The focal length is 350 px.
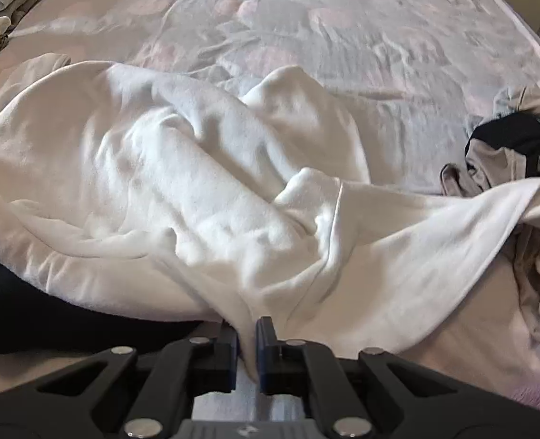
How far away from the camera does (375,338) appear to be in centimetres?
24.7

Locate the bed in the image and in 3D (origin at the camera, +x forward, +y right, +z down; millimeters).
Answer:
(302, 15), at (497, 55, -322)

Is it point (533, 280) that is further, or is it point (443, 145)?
point (443, 145)

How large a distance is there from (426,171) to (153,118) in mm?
273

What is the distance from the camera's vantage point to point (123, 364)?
0.074 meters

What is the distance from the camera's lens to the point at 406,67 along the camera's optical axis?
1.472 ft

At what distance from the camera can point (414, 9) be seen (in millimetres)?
570

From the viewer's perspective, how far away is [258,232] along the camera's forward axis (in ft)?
0.860

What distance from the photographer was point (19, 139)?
0.286m

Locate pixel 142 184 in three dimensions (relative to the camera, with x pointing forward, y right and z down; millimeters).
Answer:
(289, -108, -30)

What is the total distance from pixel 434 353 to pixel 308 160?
19.2 centimetres

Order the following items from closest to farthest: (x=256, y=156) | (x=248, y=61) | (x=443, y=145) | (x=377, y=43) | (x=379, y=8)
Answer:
(x=256, y=156), (x=443, y=145), (x=248, y=61), (x=377, y=43), (x=379, y=8)

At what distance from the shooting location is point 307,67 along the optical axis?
41.4 centimetres

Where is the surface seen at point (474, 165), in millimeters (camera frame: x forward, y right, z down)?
(305, 199, -54)

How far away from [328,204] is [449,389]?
0.723ft

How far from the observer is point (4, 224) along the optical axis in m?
0.193

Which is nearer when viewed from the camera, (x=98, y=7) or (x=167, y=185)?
(x=167, y=185)

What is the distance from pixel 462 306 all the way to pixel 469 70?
413 millimetres
